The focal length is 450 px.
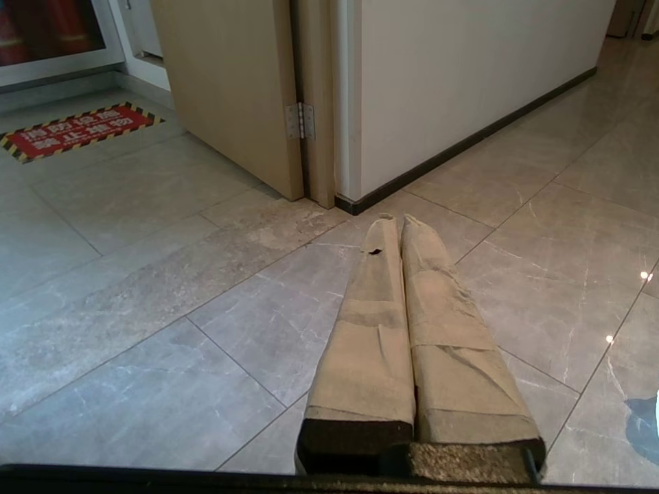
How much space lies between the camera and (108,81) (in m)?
2.569

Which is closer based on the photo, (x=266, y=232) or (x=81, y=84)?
(x=266, y=232)

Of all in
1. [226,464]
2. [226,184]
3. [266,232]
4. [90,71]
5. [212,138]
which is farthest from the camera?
[90,71]

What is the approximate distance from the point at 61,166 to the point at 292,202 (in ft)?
3.208

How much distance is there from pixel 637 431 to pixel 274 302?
0.805 meters

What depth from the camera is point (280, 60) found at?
4.025 ft

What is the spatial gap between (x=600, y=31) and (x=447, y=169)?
1573 mm

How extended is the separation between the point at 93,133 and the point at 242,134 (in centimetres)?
89.9

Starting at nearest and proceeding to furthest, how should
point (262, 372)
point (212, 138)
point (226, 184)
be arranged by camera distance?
point (262, 372)
point (226, 184)
point (212, 138)

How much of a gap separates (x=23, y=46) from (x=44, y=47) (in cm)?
8.3

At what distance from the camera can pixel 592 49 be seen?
2416 mm

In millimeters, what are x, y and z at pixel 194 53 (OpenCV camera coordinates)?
(-476, -682, 1606)

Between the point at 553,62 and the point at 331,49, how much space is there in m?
1.444

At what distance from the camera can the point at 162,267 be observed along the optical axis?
4.064 feet

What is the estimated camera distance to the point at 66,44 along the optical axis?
229.8 cm

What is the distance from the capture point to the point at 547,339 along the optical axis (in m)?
0.971

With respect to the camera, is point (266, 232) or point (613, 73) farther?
point (613, 73)

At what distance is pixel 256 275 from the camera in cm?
119.5

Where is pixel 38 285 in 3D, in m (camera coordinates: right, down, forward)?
(-0.759, 0.102, 1.197)

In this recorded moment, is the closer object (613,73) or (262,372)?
(262,372)

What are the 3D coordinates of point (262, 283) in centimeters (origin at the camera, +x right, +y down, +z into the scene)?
(-17.4, 9.5, 116.7)

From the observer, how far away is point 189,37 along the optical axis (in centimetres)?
158.3

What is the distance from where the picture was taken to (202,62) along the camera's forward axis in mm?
1584
